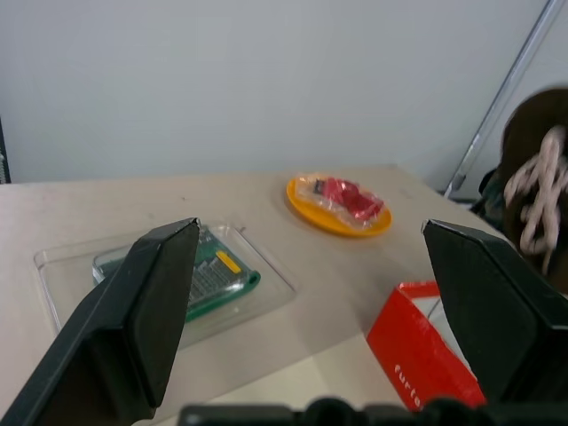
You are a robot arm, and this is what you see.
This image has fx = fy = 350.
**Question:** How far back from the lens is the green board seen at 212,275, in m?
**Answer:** The camera is 0.374 m from the green board seen at 212,275.

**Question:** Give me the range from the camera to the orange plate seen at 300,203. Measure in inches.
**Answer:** 23.6 in.

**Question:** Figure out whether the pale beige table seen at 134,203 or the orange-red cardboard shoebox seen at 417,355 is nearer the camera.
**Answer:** Closer: the orange-red cardboard shoebox

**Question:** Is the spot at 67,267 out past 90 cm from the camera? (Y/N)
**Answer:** N

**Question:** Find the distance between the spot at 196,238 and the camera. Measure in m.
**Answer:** 0.101 m.

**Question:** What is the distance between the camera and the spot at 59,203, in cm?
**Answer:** Approximately 45.3 cm.

